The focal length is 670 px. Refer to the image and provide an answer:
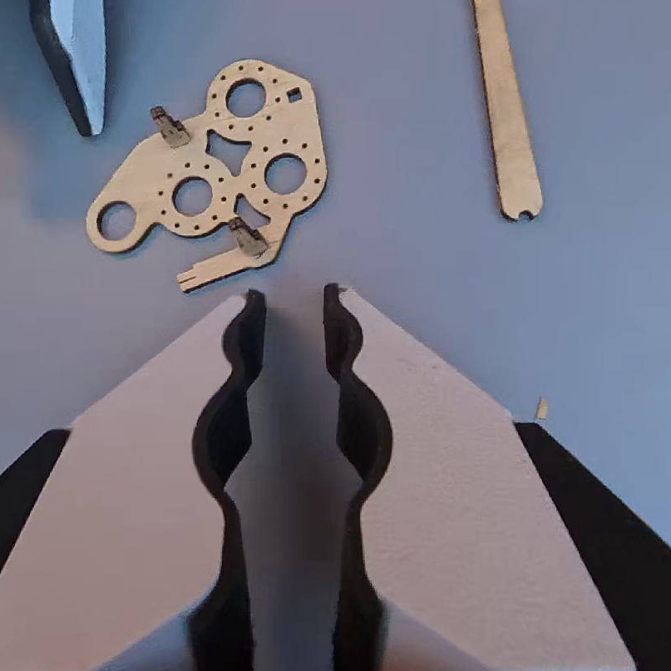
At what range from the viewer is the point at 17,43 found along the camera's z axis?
177mm

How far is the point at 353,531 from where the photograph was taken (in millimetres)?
79

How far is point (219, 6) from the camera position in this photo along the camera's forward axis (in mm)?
172

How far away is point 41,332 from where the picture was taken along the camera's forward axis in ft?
0.537

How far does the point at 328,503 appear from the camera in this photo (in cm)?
14.9

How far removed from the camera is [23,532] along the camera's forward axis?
3.02 inches

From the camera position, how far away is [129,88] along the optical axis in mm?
171

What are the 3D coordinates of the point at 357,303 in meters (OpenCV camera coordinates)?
(0.004, -0.006, 0.126)

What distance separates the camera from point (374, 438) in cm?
9.8

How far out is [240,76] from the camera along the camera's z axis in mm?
165
